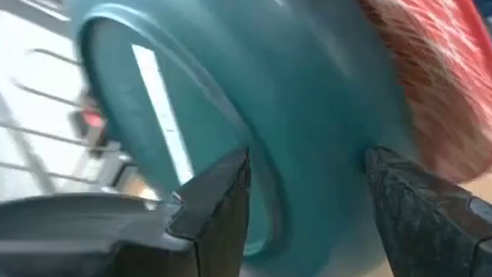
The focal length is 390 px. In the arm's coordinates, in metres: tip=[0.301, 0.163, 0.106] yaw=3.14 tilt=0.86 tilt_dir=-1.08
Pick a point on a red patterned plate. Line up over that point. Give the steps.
Red patterned plate: at (415, 31)
Where the gripper would land: (310, 162)
Gap right in the image ≈ 0.034 m
Gap up in the image ≈ 0.029 m
Image right, in the arm's axes = (cos(yaw), sin(yaw)) = (cos(3.14), sin(3.14)) = (-1.000, 0.002)
Image up, in the arm's axes = (-sin(yaw), cos(yaw)) = (-0.002, -1.000)
Move = gap right × image right + gap up × image up = 0.034 × (-1.000, 0.002) + 0.029 × (-0.002, -1.000) = (-0.034, -0.029) m
Goal = tip + move = (0.301, 0.163) + (-0.034, -0.029) = (0.267, 0.134) m
Distance to move = √((-0.034)² + (-0.029)²) = 0.045 m
Lined up before the move (within 0.02 m)? 0.045 ≥ 0.02, so no
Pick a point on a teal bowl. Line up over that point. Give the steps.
Teal bowl: at (248, 79)
Where the gripper would land: (310, 162)
Gap right in the image ≈ -0.007 m
Gap up in the image ≈ 0.019 m
Image right, in the arm's axes = (cos(yaw), sin(yaw)) = (cos(3.14), sin(3.14)) = (-1.000, 0.002)
Image up, in the arm's axes = (-sin(yaw), cos(yaw)) = (-0.002, -1.000)
Move = gap right × image right + gap up × image up = -0.007 × (-1.000, 0.002) + 0.019 × (-0.002, -1.000) = (0.007, -0.019) m
Goal = tip + move = (0.301, 0.163) + (0.007, -0.019) = (0.308, 0.144) m
Distance to move = √(0.007² + (-0.019)²) = 0.02025 m
Lined up before the move (within 0.02 m)? 0.02025 ≥ 0.02, so no
